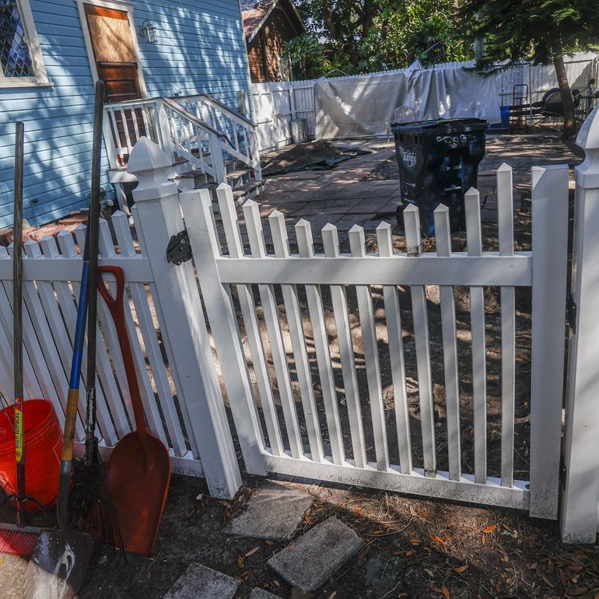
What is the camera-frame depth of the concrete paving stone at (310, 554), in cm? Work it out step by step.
Edge pixels: (285, 581), (349, 527)
Actual size across the line of sight ≈ 31.7 cm
Apparent size = √((349 − 285)² + (581 − 527)²) = 84 px
Focal length ≈ 530 px
Distance from the camera = focal length × actual size / apparent size = 530 × 31.7 / 84 = 200.0 cm
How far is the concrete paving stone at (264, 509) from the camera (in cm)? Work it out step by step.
Edge pixels: (225, 531), (313, 498)
Actual size across the line of sight ≈ 39.7 cm
Apparent size = √((313 − 225)² + (531 − 498)²) = 94 px
Distance from the camera = focal length × actual size / apparent size = 530 × 39.7 / 94 = 223.8 cm
